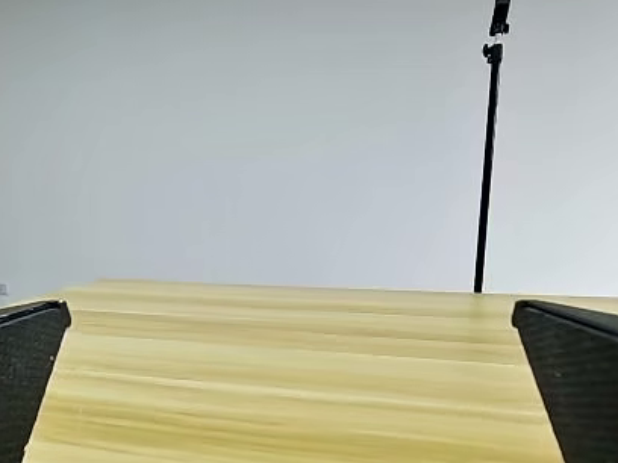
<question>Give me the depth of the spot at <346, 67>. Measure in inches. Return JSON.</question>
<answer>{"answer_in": 77.3}</answer>
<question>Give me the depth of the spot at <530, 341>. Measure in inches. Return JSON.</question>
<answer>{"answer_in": 3.6}</answer>
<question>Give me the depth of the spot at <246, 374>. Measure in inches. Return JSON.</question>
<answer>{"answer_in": 18.8}</answer>
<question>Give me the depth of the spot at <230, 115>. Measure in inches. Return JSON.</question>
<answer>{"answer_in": 80.8}</answer>
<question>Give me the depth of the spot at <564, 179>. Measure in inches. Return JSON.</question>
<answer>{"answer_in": 74.1}</answer>
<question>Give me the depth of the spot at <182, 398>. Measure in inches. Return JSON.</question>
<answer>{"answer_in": 16.8}</answer>
